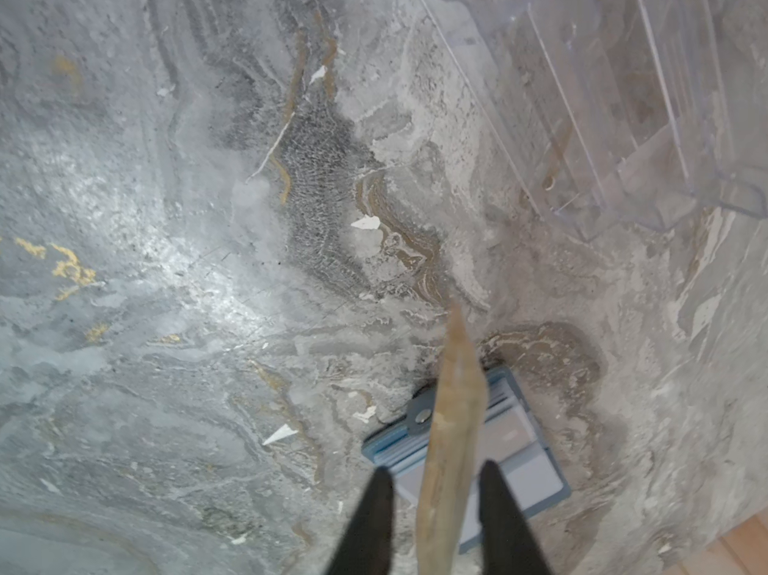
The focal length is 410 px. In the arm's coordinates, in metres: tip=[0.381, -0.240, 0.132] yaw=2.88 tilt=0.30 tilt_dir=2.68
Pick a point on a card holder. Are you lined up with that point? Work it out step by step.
Card holder: at (523, 448)
Where the gripper would land: (355, 238)
Gap right in the image ≈ 0.097 m
Gap up in the image ≈ -0.161 m
Image right, in the arm's axes = (cos(yaw), sin(yaw)) = (cos(2.88), sin(2.88)) = (-0.966, 0.259)
Image up, in the arm's axes = (-sin(yaw), cos(yaw)) = (-0.259, -0.966)
Move = gap right × image right + gap up × image up = 0.097 × (-0.966, 0.259) + (-0.161) × (-0.259, -0.966) = (-0.052, 0.181) m
Target = tip + move = (0.381, -0.240) + (-0.052, 0.181) = (0.329, -0.059) m
Length of the move = √((-0.052)² + 0.181²) = 0.188 m
Lined up (within 0.02 m)? 0.188 ≥ 0.02, so no
